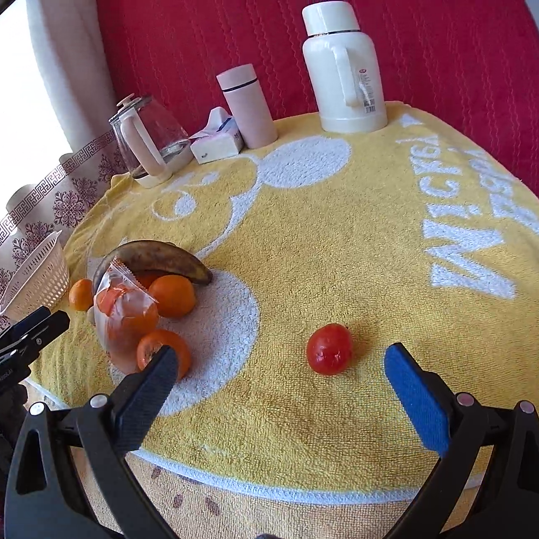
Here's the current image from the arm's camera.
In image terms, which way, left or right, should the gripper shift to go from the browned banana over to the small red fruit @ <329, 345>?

Right.

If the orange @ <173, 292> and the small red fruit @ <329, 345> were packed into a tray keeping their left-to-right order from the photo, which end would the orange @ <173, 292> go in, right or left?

Left.

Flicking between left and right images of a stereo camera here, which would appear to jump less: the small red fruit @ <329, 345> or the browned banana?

The browned banana.

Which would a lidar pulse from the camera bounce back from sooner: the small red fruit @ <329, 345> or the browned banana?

The small red fruit.

